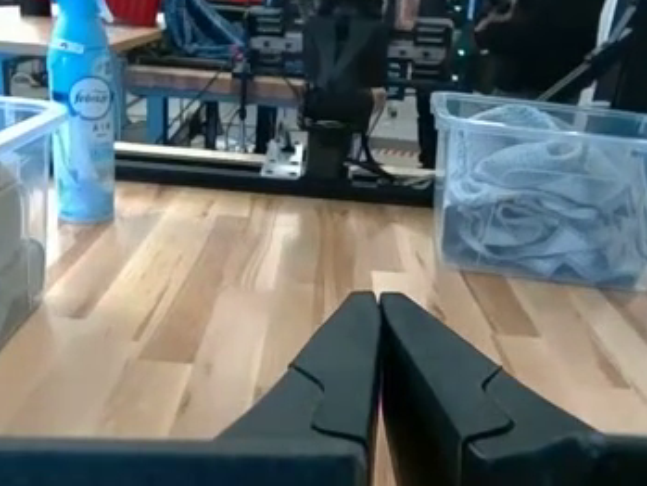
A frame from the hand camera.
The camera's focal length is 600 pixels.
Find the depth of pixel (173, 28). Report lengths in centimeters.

About 212.8 centimetres

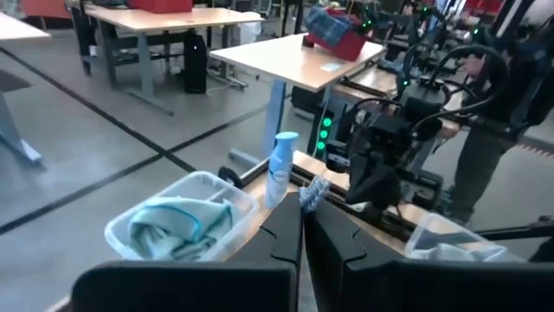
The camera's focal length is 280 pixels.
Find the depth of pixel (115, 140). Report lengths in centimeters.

About 252.4 centimetres

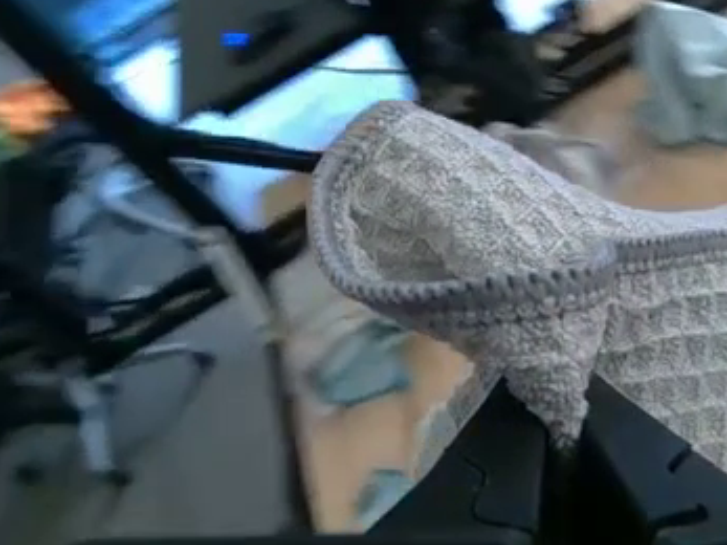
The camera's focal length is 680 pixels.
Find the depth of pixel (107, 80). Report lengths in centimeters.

About 72.9 centimetres

